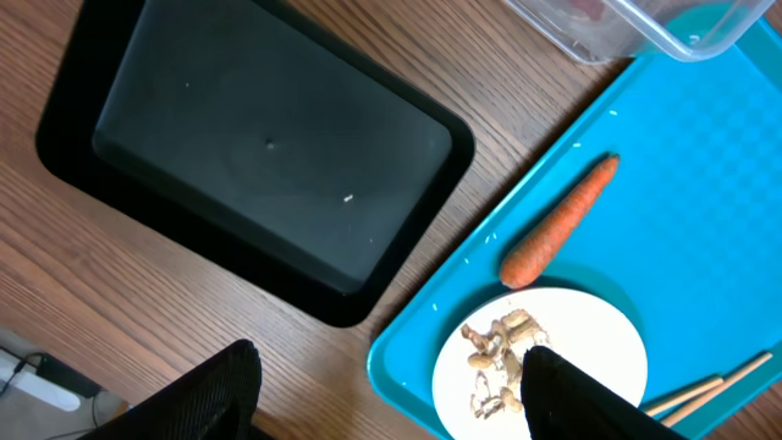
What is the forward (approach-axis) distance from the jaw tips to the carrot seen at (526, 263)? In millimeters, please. 193 millimeters
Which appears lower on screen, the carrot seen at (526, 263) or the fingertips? The fingertips
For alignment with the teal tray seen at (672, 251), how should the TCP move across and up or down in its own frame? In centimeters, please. Right: 23.7 centimeters, down: 9.7 centimeters
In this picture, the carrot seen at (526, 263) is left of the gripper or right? Right
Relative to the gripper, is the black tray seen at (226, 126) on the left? Yes
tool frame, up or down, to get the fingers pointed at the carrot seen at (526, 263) Down
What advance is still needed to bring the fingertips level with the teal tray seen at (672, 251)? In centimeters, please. 21.7 centimeters
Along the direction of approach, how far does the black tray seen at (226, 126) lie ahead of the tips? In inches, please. 9.4 inches
